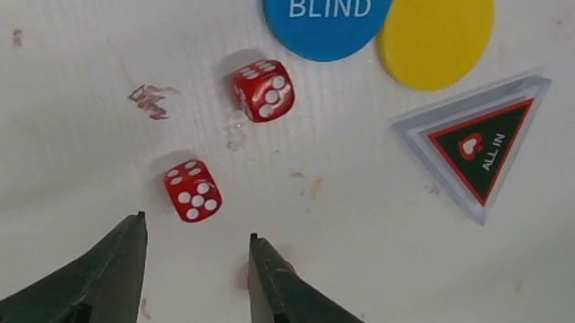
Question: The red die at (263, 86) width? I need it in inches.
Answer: approximately 0.7 inches

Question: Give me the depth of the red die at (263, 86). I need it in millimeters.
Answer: approximately 180 millimeters

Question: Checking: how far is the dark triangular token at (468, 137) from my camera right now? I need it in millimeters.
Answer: approximately 222 millimeters

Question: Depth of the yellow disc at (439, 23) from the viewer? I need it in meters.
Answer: approximately 0.203 meters

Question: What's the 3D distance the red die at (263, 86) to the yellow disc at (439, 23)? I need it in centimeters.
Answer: approximately 8.1 centimeters

